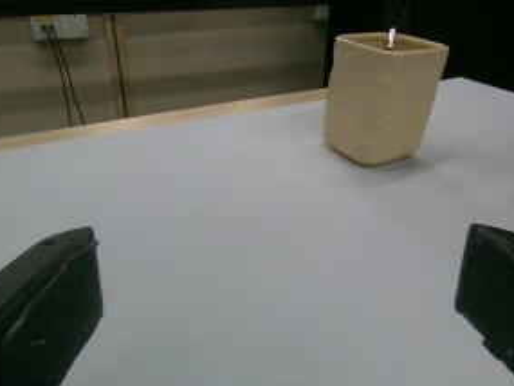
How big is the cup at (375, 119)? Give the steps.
Actual size ≈ 10.4 cm
Endpoints: (365, 165), (391, 50)
Apparent size = √((391 - 365)² + (165 - 50)²) = 118 px
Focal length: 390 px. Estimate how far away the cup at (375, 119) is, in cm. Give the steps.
Depth = focal length × actual size / apparent size = 390 × 10.4 / 118 = 34.4 cm
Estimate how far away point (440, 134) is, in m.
0.464
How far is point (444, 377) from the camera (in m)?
0.197
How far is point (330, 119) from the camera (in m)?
0.398
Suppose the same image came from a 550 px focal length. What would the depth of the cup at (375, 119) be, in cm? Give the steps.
Depth = focal length × actual size / apparent size = 550 × 10.4 / 118 = 48.5 cm
